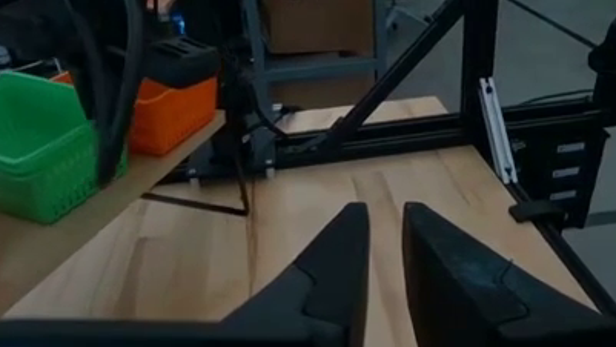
- Now determine: the spot at (607,174) or the spot at (99,88), which is farther from the camera?
- The spot at (607,174).
- Distance of the spot at (268,198) from the lens (inches)?
- 26.9 inches.
- Estimate the true distance between the spot at (301,0) and the spot at (268,198). Give it in inches.
- 75.0 inches.
- What is the depth value of the spot at (85,91) (inches)?
- 15.0 inches.
- Along the optical axis, what's the offset from the spot at (449,278) to the spot at (301,0) (inches)?
- 90.7 inches.
- Camera distance of the spot at (185,247) (inches)?
- 24.1 inches.
- Next, the distance between the spot at (185,247) and the spot at (85,91). Give it in inches.
- 10.9 inches.
